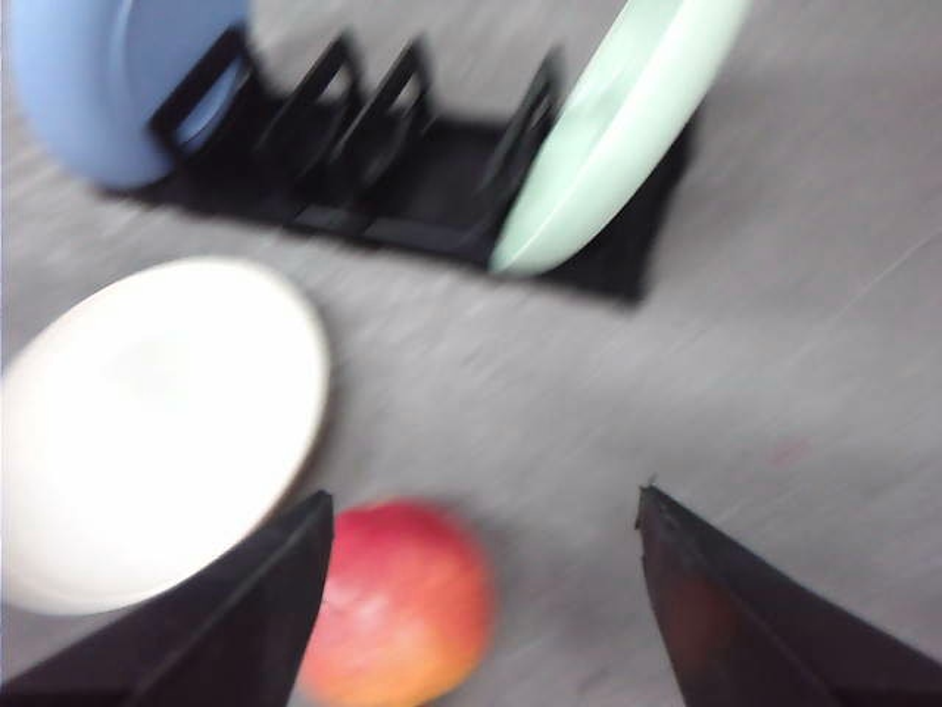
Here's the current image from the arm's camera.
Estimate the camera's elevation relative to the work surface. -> 29.9 centimeters.
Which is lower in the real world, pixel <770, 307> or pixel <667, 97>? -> Pixel <770, 307>.
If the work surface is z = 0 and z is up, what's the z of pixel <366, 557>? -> 7.3 centimeters.
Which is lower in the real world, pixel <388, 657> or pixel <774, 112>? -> Pixel <774, 112>.
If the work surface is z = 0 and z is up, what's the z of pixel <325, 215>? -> 1.8 centimeters.
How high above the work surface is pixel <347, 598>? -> 7.4 centimeters.
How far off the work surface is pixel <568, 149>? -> 2.9 centimeters.
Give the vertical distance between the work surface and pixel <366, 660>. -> 6.8 centimeters.
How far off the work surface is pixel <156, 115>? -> 7.4 centimeters.
